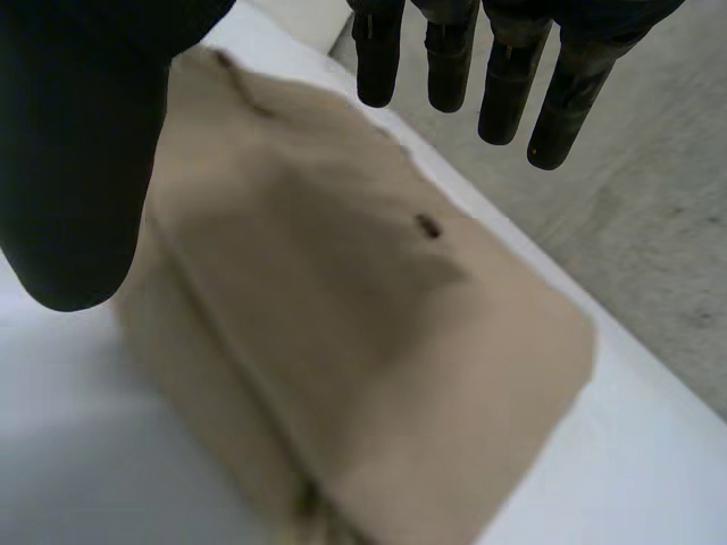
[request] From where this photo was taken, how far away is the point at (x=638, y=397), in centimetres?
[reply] Roughly 39.3 cm from the viewpoint.
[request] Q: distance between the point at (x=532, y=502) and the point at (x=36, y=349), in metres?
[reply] I get 0.197 m.
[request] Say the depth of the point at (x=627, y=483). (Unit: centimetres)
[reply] It's roughly 25.8 cm from the lens.
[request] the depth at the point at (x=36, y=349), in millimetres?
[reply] It's 125 mm away.
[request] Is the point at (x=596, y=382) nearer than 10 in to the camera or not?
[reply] No.
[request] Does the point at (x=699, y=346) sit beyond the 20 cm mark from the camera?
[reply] Yes.
